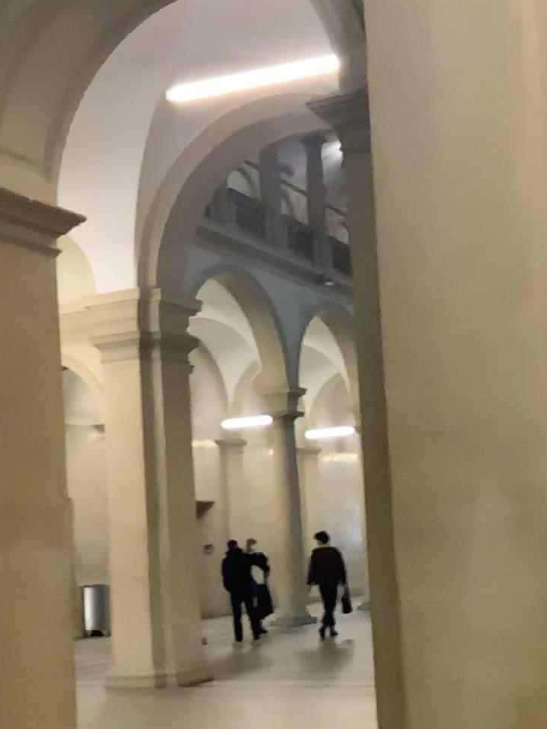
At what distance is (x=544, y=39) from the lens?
4144mm

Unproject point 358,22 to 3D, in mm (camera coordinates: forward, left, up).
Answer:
(4415, -302, 1206)

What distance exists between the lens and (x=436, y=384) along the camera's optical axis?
400 centimetres

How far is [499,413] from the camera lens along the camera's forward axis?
3866mm

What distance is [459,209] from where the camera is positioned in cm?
402

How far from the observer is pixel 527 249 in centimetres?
392

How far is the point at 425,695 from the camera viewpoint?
3.88m

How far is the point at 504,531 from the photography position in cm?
381

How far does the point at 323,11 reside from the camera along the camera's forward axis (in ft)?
14.8

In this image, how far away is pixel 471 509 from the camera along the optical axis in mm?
3895
